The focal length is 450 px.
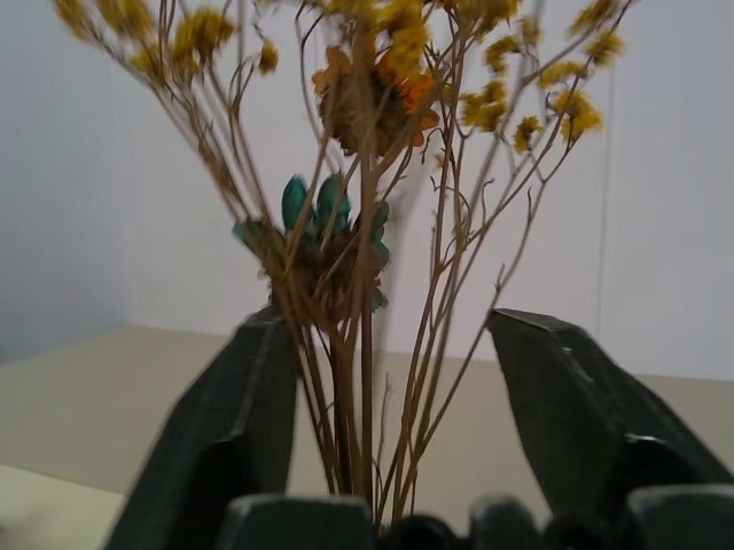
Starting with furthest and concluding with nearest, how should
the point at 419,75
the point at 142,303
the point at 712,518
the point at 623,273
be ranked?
the point at 142,303 > the point at 623,273 > the point at 419,75 > the point at 712,518

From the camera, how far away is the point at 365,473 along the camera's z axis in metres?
0.13

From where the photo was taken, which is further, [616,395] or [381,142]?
[381,142]

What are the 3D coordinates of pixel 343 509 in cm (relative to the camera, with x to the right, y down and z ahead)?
(-0.2, 2.8, 5.4)

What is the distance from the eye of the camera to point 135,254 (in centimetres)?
79.9

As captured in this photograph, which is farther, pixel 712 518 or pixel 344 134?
pixel 344 134

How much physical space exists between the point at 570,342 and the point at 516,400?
0.065 ft

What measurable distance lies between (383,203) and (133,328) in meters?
0.86

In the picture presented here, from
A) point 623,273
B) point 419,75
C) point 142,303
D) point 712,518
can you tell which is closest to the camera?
point 712,518

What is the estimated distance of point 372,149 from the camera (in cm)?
10.9

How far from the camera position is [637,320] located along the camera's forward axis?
0.55 metres

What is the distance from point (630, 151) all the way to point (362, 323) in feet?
1.79

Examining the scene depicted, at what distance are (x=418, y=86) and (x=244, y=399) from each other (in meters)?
0.08

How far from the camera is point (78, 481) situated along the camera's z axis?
401mm

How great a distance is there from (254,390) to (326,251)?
46mm

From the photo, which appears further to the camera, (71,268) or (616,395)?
(71,268)

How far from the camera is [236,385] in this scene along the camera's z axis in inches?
2.68

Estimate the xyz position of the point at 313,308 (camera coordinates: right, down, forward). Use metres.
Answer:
(-0.011, 0.008, 0.105)

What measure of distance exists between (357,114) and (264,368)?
6.7 centimetres

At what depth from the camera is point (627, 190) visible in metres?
0.54

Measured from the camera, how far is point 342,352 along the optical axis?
0.11 metres

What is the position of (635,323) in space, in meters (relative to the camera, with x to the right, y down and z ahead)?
(0.338, 0.060, 0.552)

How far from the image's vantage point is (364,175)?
0.11m
